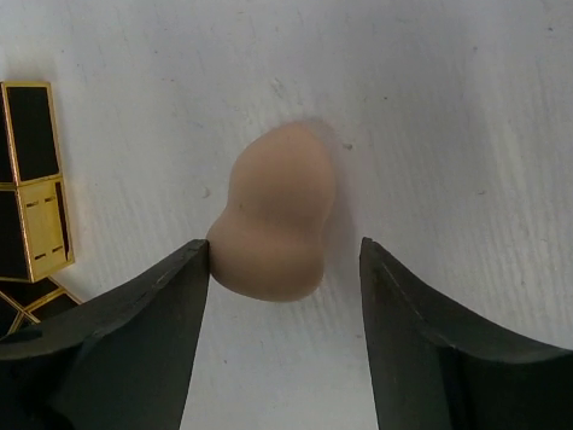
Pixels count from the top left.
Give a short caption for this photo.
Gripper reaching for a peach sponge
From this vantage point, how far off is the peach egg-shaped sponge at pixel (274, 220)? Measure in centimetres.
around 14 cm
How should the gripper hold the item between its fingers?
Close the fingers gently around its sides, since it looks soft and could be squashed.
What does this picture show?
Two dark gripper fingers are open around a peach, rounded, sponge-like object on a scuffed pale surface, with part of a black and gold object at the left edge.
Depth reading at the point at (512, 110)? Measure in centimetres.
around 14 cm
